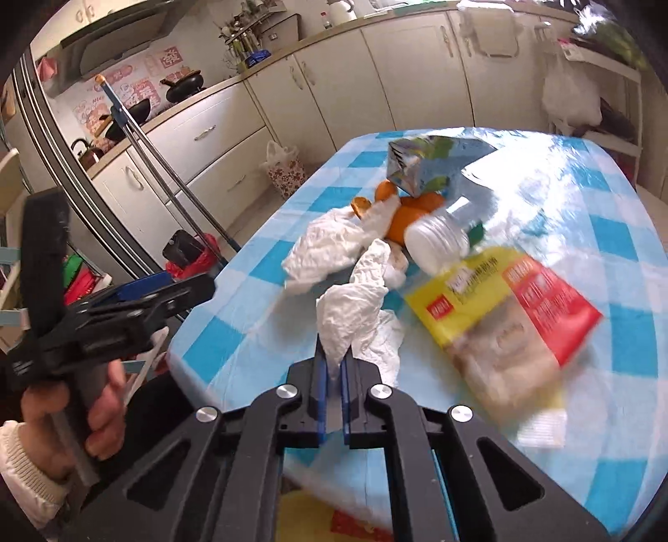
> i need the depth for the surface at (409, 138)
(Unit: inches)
8
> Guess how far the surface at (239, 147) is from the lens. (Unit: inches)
47
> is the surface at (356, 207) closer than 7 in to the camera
No.
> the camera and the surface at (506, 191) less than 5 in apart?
No.
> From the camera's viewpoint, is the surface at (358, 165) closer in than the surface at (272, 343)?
No.
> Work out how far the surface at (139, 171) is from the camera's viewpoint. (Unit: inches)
31
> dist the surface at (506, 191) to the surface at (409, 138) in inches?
4
